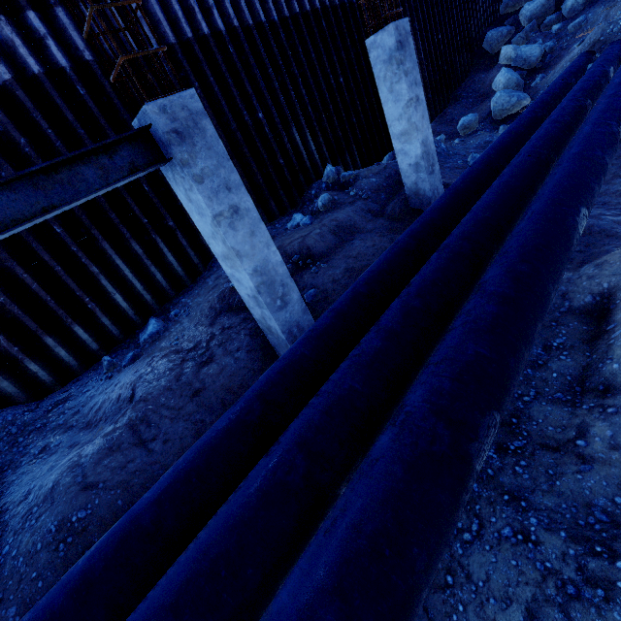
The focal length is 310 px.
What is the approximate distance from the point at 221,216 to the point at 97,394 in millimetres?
4588

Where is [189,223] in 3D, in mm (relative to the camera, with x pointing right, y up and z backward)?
(-3093, 2223, -7949)

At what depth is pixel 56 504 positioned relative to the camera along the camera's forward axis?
420 cm

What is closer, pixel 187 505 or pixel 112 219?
pixel 187 505

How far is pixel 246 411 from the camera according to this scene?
3082 mm

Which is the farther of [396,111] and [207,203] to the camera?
[396,111]

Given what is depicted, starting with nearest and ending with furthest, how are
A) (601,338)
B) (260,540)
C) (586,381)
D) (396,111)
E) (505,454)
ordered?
(260,540), (505,454), (586,381), (601,338), (396,111)

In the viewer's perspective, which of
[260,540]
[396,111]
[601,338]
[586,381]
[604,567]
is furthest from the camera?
[396,111]

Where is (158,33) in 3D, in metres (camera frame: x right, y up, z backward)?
(-3.50, 6.38, -7.15)

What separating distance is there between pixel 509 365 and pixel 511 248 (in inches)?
62.7

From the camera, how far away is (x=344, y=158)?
11.4m

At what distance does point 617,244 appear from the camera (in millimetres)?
5801

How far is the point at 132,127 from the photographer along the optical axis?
689 centimetres

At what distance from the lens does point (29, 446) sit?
546 centimetres

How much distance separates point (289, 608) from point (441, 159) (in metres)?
11.3

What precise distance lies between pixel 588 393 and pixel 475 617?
281 centimetres

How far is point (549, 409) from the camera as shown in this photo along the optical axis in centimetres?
380

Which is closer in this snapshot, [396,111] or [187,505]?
[187,505]

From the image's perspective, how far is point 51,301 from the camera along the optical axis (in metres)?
6.27

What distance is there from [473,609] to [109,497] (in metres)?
4.42

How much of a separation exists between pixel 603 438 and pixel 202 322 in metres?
6.20

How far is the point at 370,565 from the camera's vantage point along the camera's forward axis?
1.68 meters

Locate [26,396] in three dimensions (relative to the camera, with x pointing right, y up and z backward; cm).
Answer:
(-564, -171, -617)
